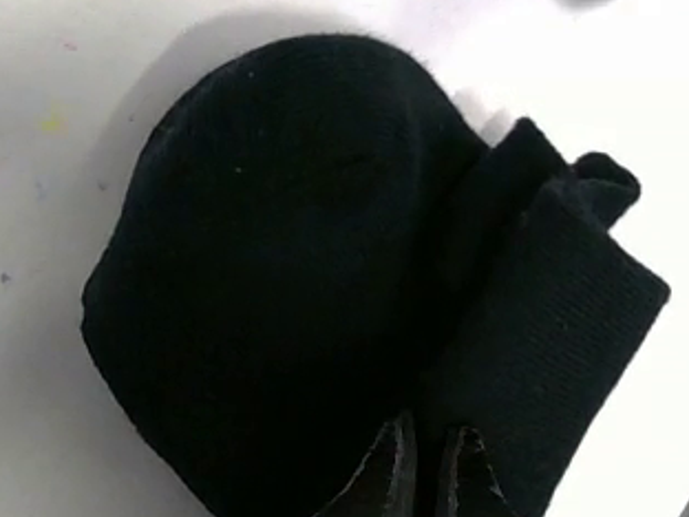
Pixel [617, 1] is farther from the camera than pixel [252, 248] by 68 millimeters.
In camera coordinates, pixel [597, 38] has a depth of 202 millimeters.
Relative to the camera, pixel [78, 169] sits at a depth of 137 millimeters.
The distance from the camera to pixel [131, 281] is 132 millimeters.
Pixel [623, 47] is at a depth of 207 millimeters.
Along the camera's viewing axis, pixel [338, 268] is 143 millimeters out.
